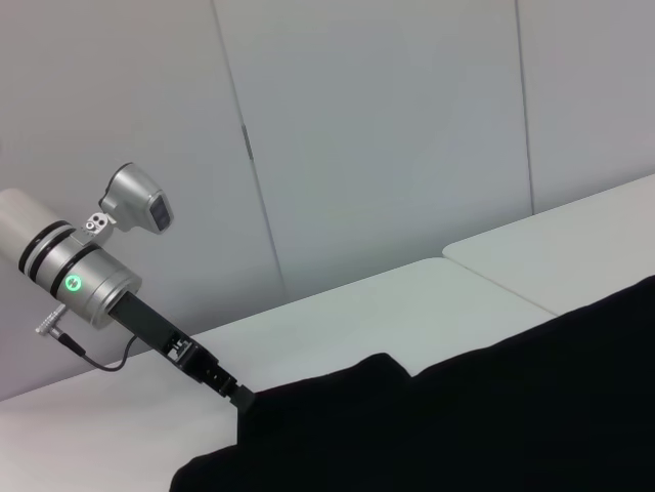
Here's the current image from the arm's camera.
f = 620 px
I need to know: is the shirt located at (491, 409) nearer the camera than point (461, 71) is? Yes
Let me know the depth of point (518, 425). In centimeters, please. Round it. 48 centimeters or so.
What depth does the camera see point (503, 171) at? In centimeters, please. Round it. Looks like 89 centimeters.
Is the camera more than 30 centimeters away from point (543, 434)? Yes
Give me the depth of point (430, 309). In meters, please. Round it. Maybe 0.69 meters.
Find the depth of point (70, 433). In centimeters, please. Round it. 62 centimeters, roughly.
